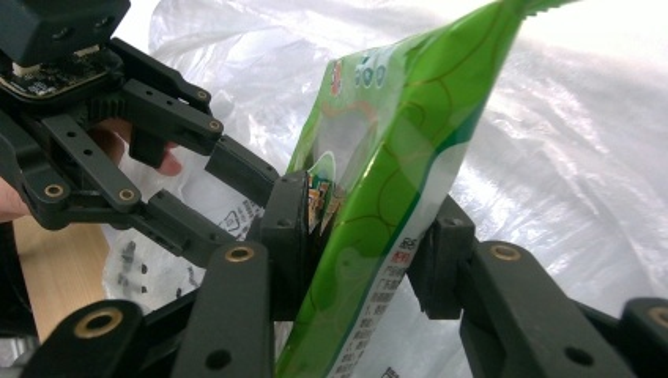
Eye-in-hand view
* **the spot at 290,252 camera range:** 0.072 meters
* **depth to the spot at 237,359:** 0.046 meters
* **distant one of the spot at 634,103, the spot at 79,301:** the spot at 79,301
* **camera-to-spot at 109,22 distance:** 0.150 meters
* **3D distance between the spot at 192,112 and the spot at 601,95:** 0.196 meters
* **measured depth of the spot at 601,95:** 0.158 meters
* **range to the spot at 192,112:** 0.172 meters
